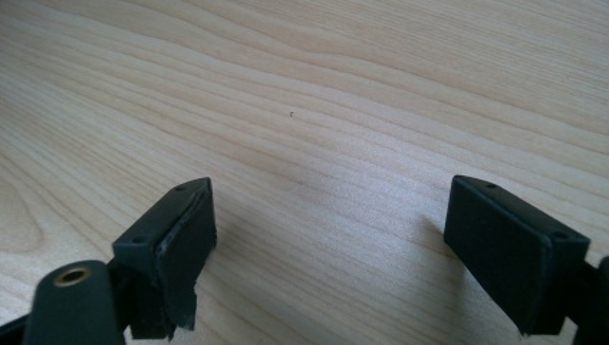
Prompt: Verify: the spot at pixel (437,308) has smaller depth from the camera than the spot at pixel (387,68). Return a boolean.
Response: true

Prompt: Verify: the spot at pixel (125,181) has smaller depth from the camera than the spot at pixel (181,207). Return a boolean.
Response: false

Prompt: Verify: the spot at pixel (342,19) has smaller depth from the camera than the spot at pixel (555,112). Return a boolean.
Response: false

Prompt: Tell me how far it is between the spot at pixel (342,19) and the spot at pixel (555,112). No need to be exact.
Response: 105 millimetres

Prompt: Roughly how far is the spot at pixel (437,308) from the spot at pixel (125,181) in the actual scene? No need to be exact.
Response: 115 millimetres

